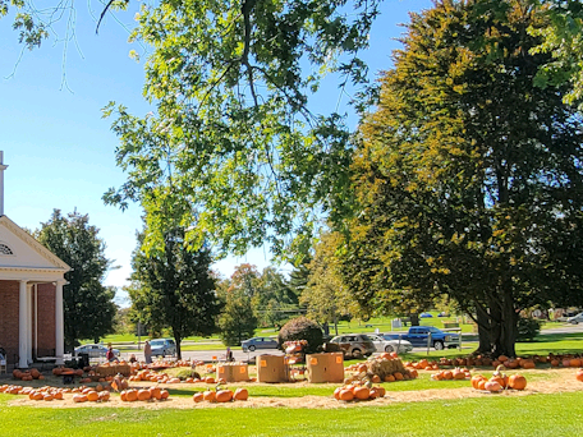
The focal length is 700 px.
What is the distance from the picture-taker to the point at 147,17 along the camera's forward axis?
9.86 metres

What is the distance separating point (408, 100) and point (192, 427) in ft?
55.8

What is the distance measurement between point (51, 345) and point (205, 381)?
1298 cm

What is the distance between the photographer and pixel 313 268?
52.5 meters

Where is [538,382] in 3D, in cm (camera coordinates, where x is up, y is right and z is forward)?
(-401, 592, 1845)

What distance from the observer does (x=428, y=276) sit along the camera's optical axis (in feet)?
83.3

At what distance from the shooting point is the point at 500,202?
2607cm

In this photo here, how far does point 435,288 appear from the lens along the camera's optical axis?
86.1 feet

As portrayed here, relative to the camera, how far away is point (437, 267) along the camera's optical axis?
24470 mm

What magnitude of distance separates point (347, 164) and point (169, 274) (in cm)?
2666

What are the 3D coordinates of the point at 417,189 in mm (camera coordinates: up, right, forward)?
(1029, 4307, 25659)

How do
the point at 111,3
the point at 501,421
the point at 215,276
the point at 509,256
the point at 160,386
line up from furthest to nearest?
the point at 215,276
the point at 509,256
the point at 160,386
the point at 501,421
the point at 111,3

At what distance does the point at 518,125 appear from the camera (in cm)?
2518

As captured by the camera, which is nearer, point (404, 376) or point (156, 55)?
point (156, 55)

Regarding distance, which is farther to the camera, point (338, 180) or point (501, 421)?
point (501, 421)

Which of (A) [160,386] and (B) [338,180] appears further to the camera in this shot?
(A) [160,386]

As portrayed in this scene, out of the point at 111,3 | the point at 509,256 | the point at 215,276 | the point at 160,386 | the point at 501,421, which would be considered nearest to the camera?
the point at 111,3

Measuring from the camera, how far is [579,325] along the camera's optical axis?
65982mm

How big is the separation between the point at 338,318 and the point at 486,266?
84.1 ft

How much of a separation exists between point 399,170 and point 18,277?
16.4m

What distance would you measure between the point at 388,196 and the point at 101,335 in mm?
23346

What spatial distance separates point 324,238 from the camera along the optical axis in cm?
2795

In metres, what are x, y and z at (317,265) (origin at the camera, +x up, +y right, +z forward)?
(-3.25, 1.65, 49.87)
